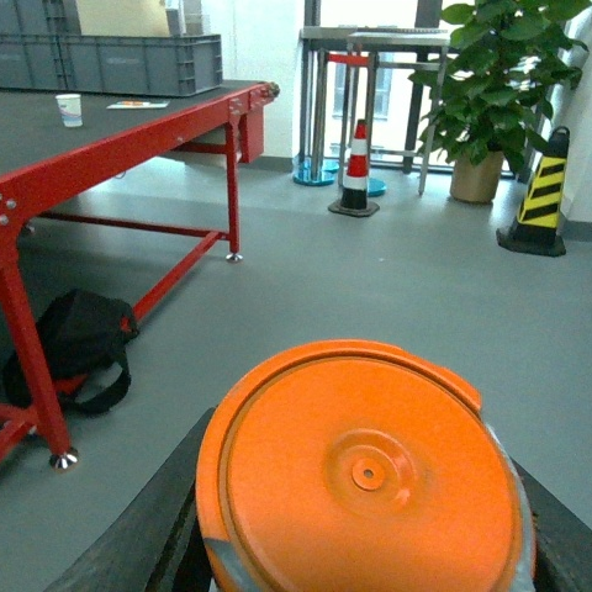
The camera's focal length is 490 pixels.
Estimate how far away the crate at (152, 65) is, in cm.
216.8
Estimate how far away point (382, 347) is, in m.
0.076
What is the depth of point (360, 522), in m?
0.063
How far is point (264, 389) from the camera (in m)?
0.073
